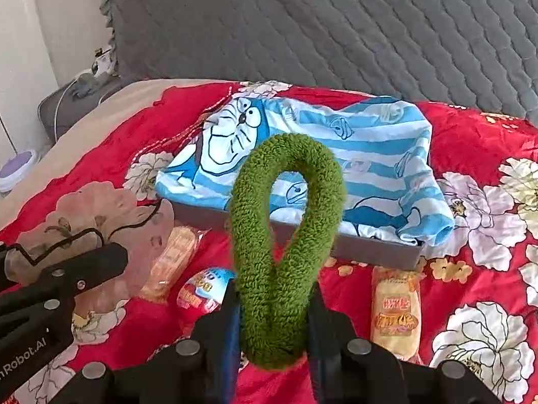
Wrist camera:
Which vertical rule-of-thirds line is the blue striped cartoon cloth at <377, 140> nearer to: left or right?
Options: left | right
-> right
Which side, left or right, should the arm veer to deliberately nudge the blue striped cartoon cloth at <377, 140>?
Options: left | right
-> right
